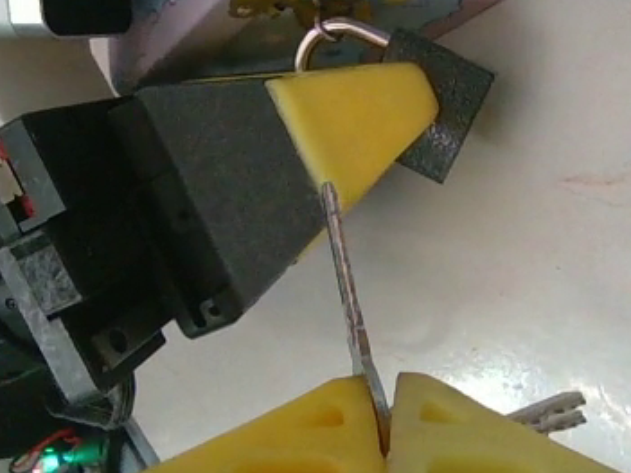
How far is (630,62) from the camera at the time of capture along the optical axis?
155 millimetres

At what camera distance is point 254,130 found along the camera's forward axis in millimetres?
161

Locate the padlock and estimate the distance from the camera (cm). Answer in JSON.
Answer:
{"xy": [329, 42], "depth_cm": 18.4}

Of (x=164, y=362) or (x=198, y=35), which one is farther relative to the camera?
(x=164, y=362)

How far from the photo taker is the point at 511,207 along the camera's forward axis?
187 millimetres

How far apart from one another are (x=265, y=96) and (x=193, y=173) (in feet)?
0.09

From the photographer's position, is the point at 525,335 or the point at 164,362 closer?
the point at 525,335

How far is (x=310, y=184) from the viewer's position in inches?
6.33

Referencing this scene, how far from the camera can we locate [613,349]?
162 mm

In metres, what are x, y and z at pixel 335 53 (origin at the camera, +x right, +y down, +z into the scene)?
(0.006, -0.051, 0.193)

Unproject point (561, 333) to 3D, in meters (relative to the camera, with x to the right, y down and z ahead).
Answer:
(0.062, 0.024, 0.175)

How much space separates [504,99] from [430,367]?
3.30 inches

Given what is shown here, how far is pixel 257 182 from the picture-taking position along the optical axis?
0.17 metres

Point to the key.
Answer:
(346, 283)

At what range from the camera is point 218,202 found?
170 mm

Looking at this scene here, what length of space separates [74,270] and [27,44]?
64 mm

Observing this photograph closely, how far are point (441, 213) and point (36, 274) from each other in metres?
0.11

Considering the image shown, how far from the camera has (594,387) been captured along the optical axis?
16.8cm

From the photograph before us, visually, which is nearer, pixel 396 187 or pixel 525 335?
pixel 525 335
